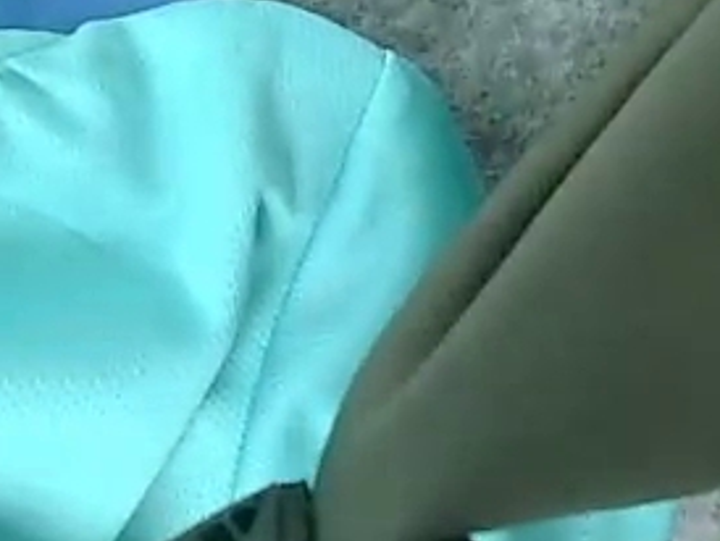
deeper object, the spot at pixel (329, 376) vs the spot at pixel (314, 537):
the spot at pixel (329, 376)
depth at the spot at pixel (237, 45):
17.8 cm
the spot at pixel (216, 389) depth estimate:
17.8 cm
